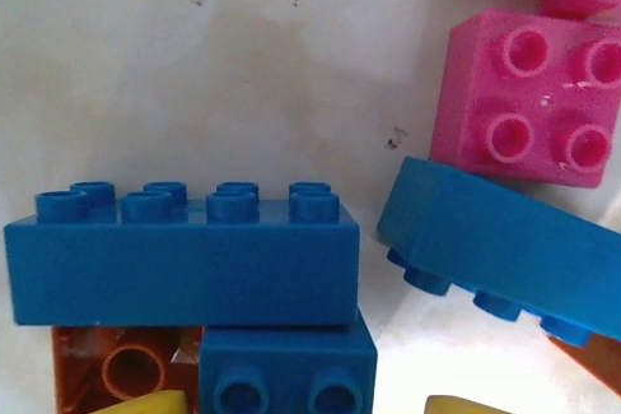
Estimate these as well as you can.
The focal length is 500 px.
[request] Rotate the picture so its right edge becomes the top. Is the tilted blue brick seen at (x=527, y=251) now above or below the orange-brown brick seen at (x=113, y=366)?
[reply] Above.
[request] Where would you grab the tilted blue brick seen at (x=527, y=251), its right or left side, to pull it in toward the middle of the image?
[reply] Left.
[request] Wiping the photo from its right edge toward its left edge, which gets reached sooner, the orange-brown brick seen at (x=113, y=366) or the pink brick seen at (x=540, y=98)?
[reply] The pink brick.
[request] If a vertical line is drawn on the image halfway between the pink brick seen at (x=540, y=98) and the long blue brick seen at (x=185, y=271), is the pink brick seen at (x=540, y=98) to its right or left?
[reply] Right.
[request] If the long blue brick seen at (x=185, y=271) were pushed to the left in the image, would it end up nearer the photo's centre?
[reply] No.
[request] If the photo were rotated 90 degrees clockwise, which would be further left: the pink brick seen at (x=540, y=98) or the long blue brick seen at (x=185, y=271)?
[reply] The long blue brick.
